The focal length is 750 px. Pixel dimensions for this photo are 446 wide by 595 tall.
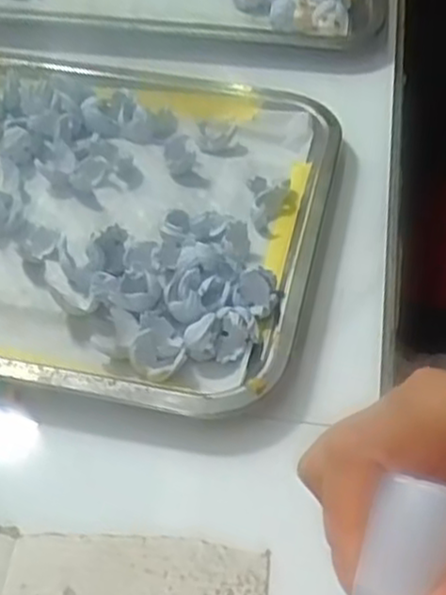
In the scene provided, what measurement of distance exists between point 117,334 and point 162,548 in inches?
4.54

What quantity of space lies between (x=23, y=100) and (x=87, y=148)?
0.211ft

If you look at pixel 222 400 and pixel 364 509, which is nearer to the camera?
pixel 364 509

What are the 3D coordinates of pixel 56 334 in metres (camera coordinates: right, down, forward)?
(-0.086, 0.020, 0.398)

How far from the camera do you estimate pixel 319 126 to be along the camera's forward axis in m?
0.497

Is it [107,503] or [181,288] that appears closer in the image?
[107,503]

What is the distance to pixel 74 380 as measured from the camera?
36.4 centimetres

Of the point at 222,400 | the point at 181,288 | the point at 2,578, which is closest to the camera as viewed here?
the point at 2,578

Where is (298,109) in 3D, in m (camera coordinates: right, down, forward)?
(0.050, -0.120, 0.509)

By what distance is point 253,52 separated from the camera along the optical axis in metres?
0.565

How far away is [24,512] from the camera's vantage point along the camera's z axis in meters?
0.355

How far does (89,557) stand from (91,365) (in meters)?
0.100

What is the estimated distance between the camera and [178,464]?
35.5 cm

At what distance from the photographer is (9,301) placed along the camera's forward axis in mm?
419

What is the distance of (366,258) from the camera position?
0.440m

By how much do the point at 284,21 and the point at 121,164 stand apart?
18.4cm

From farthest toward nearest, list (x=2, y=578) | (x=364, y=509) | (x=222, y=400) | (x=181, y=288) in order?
1. (x=181, y=288)
2. (x=222, y=400)
3. (x=2, y=578)
4. (x=364, y=509)

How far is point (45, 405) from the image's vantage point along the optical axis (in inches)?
14.24

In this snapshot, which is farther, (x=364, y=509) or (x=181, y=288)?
(x=181, y=288)

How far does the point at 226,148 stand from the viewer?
0.508m

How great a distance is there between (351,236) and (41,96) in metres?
0.221

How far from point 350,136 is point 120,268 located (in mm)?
199

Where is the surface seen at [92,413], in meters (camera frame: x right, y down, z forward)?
(-0.062, 0.056, 0.361)
